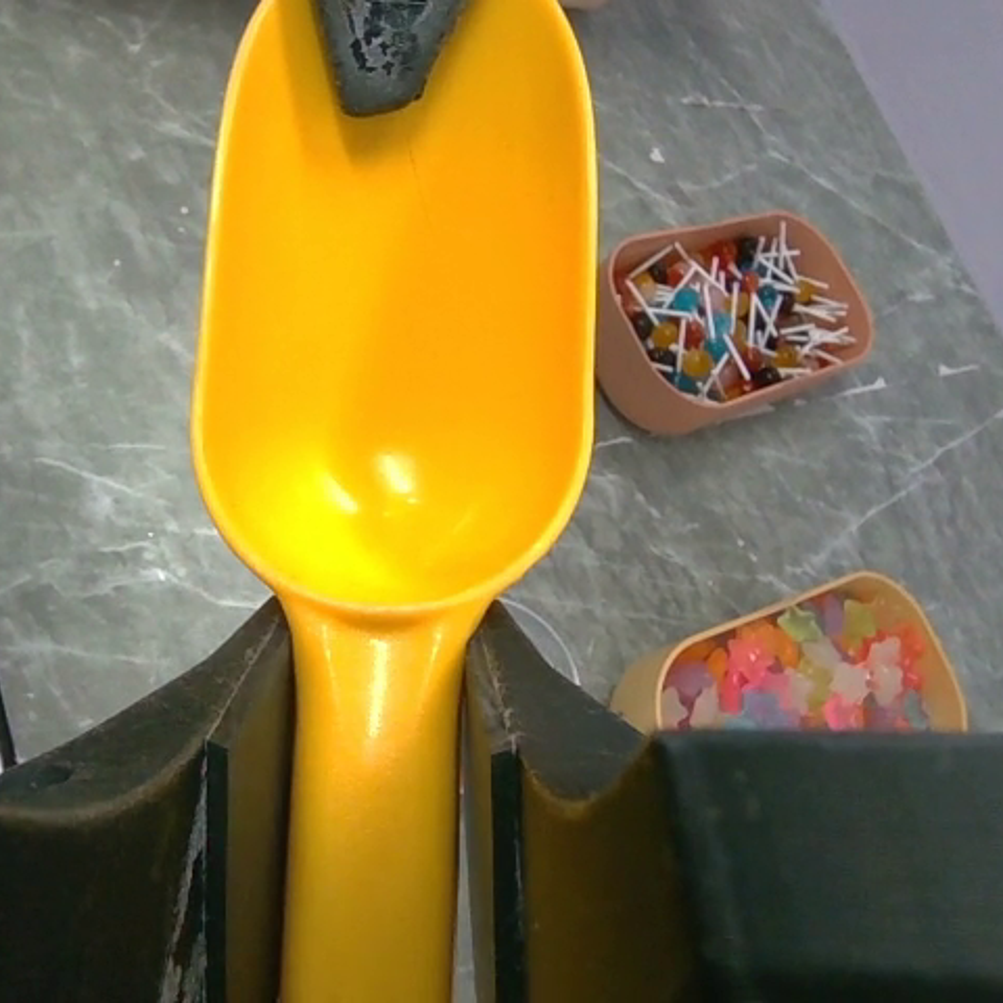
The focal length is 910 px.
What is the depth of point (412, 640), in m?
0.12
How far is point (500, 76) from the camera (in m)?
0.15
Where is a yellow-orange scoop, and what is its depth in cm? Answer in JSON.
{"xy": [391, 395], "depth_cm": 15.7}
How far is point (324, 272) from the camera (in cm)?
15.5
